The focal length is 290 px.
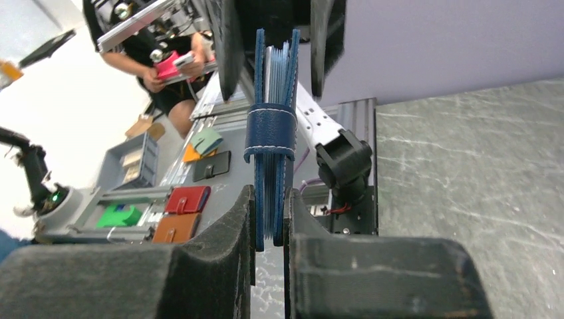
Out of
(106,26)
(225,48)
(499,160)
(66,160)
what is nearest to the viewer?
(225,48)

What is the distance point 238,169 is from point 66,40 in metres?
2.715

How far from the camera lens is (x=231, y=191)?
2.274ft

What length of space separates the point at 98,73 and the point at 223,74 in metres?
3.178

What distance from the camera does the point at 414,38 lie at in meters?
0.608

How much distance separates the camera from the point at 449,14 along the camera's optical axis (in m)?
0.562

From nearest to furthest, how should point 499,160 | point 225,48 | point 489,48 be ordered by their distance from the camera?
1. point 225,48
2. point 499,160
3. point 489,48

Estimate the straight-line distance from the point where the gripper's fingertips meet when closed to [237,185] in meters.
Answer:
0.569

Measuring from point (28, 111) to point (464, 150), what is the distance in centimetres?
274.1

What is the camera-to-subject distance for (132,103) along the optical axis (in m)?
3.000

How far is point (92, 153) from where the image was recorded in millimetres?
2472

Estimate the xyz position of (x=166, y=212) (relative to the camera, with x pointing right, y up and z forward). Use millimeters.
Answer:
(-296, -135, 705)

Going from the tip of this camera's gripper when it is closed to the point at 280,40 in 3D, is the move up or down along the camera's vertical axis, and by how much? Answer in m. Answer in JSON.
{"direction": "up", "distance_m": 0.107}

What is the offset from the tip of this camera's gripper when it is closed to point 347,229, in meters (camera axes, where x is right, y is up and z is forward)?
(0.111, -0.107, 0.356)

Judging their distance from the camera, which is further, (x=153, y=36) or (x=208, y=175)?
(x=153, y=36)

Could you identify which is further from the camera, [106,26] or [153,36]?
[153,36]

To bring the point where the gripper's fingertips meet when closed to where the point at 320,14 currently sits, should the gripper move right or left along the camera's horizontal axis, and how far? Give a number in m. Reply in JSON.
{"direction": "right", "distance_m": 0.024}

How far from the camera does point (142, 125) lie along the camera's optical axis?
8.801 feet

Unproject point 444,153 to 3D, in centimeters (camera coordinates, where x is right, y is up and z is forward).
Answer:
(31.0, 0.9, 56.5)

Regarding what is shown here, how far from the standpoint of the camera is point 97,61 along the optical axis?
2713 millimetres

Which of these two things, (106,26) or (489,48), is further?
(106,26)

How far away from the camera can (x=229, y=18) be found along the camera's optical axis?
6.39 inches

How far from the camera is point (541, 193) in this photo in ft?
1.484

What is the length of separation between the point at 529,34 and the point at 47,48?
10.466 feet

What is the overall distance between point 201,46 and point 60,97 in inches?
73.03

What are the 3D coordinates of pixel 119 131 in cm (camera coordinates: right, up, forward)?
(-162.1, 26.0, 276.8)

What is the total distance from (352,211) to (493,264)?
223mm
